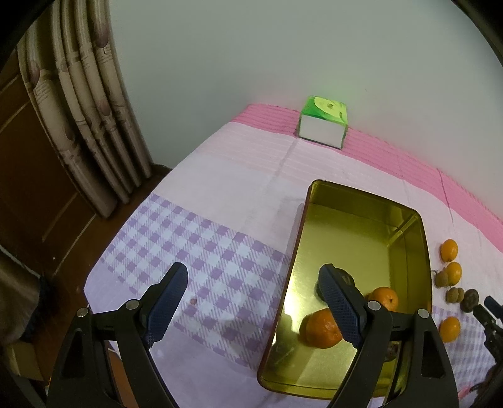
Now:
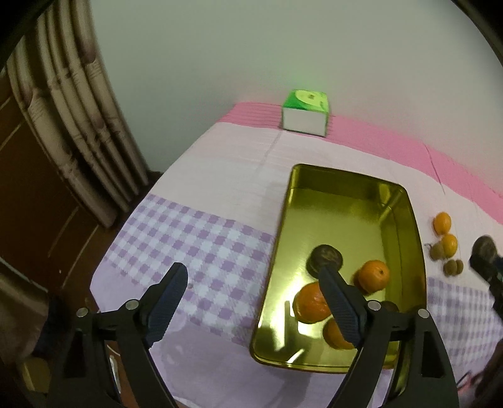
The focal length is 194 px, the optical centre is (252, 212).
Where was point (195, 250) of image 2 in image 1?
[200, 263]
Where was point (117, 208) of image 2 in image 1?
[116, 198]
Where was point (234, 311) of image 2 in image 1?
[239, 331]
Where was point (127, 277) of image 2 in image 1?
[125, 285]
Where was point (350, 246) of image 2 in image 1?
[362, 270]
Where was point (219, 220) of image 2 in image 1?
[228, 232]
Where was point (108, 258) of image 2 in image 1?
[105, 260]
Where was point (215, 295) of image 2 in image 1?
[220, 313]
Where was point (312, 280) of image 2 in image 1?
[322, 304]
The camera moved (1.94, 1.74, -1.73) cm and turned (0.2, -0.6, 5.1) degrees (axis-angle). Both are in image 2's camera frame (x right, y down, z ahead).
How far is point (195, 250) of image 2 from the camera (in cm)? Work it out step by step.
Same point in image 1: (200, 263)
Lens distortion: small
Corrected for the turn = (200, 263) rotated by (-0.2, 0.6, -5.1) degrees = (207, 268)
Parallax in y = 268 − 250 = 18 px
Pixels from centre = 268 − 212 = 56 px
Depth = (focal length × move down − pixels from centre × move ahead) ÷ parallax = (194 × 1.74 − 56 × (-1.73)) ÷ 18 = (337.56 − (-96.88)) ÷ 18 = 434.44 ÷ 18 = 24.1 cm
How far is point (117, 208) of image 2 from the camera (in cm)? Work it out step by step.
Same point in image 1: (116, 198)
Lens distortion: too large to triangulate
Estimated depth ≈ 90.1 cm
